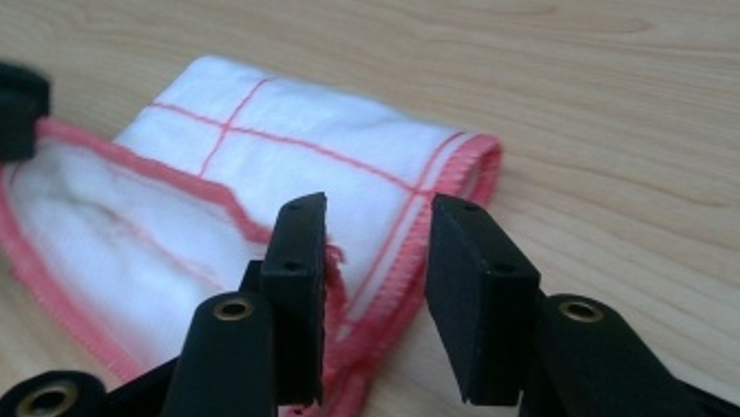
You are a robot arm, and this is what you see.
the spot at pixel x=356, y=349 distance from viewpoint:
139 mm
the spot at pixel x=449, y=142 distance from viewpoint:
156 mm
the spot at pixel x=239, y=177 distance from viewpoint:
167 mm
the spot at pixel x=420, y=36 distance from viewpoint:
251 mm
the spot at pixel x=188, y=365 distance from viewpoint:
58 mm
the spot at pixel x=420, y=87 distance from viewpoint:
225 mm
